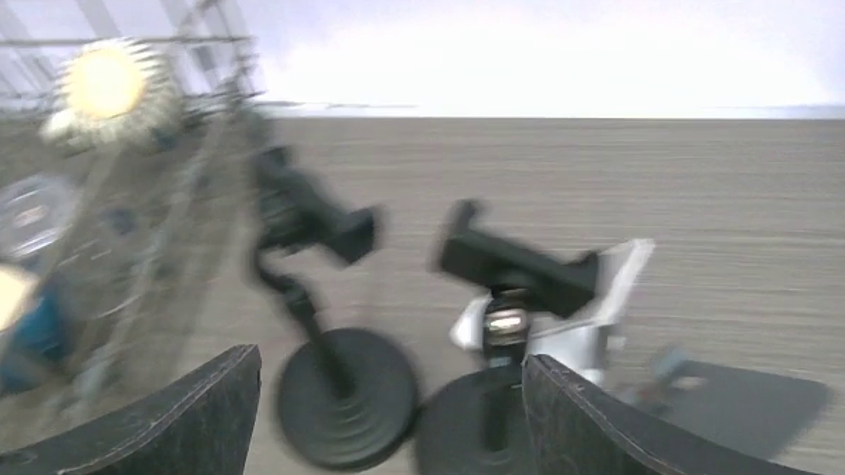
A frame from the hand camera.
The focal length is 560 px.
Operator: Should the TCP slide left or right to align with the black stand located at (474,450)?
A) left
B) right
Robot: B
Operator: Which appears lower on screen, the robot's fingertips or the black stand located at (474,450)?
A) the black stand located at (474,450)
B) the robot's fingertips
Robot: A
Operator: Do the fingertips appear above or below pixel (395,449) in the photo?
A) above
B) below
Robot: A
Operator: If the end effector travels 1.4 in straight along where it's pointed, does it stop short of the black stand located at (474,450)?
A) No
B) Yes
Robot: B
